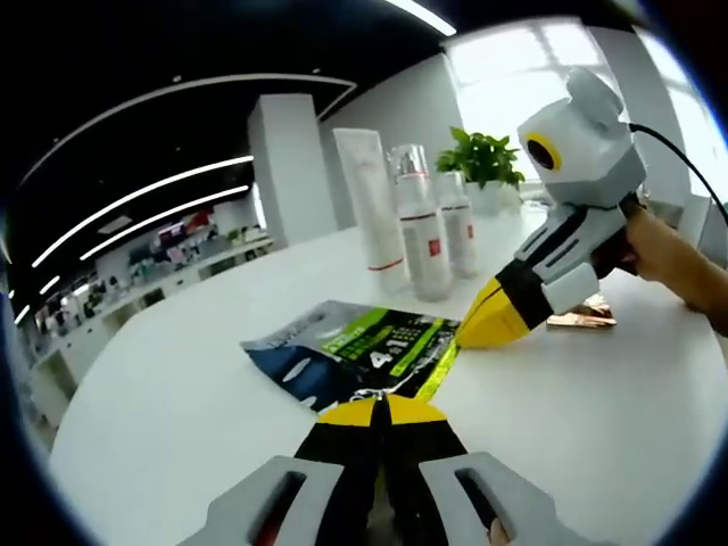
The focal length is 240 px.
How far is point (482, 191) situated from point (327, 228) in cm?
234.8

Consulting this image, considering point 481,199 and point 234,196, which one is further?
point 234,196

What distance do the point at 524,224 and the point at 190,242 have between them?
16.983 ft

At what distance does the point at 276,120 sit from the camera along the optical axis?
2.16 metres

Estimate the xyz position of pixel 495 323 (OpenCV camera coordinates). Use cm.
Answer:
(7.0, 2.1, 12.8)

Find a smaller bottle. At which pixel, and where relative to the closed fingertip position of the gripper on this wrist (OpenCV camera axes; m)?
[458, 222], offset (0.095, -0.123, 0.126)

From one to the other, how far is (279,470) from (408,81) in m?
3.17

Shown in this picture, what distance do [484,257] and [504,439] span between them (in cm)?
29.3

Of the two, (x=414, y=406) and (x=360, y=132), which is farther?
(x=360, y=132)

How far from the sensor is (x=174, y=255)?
136.19 inches

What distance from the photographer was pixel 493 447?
79 mm

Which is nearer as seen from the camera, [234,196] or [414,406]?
[414,406]

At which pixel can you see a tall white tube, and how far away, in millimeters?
(370, 199), 233 millimeters

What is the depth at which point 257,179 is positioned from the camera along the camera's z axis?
2.65 m

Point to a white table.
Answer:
[171, 398]

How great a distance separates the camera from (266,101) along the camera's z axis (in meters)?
2.01

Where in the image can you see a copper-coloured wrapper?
[582,316]

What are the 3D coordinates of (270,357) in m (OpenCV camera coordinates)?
(-0.086, 0.057, 0.177)

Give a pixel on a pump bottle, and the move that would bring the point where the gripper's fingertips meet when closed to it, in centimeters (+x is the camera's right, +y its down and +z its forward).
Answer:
(419, 222), offset (4.2, -10.9, 8.5)

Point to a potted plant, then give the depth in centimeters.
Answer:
(484, 158), 75.6 centimeters

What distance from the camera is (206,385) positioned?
155 mm

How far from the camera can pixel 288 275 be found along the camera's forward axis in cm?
46.2

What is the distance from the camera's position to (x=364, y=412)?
0.09 m
